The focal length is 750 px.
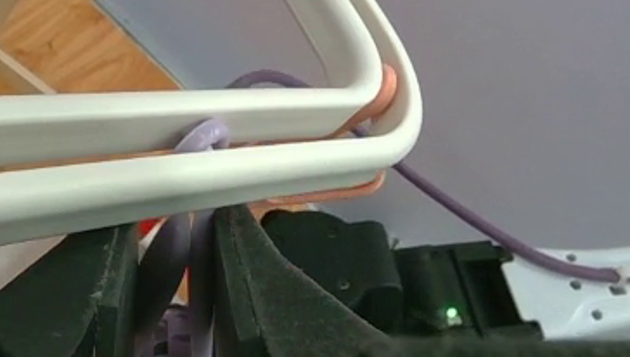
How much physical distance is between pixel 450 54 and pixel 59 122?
0.755 metres

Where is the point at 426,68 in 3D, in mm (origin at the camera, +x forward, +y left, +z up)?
(841, -117, 122)

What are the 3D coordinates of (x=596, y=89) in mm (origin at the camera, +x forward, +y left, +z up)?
(805, -277, 92)

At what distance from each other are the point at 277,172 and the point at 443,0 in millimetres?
709

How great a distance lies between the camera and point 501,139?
86.6 centimetres

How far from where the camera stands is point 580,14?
76.8cm

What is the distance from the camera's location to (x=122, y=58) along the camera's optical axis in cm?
81.0

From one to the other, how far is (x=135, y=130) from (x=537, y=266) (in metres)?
0.377

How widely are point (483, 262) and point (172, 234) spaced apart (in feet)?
1.152

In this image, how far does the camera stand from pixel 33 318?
79 mm

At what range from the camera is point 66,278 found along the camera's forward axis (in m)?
0.092

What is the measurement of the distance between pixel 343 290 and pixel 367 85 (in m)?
0.216

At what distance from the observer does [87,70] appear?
2.506ft

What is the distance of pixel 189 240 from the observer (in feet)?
0.395

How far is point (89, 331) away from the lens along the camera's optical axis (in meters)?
0.076

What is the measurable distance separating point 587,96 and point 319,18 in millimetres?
702

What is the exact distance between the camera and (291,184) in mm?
128

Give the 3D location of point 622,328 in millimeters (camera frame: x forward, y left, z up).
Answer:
(446, -162, -79)
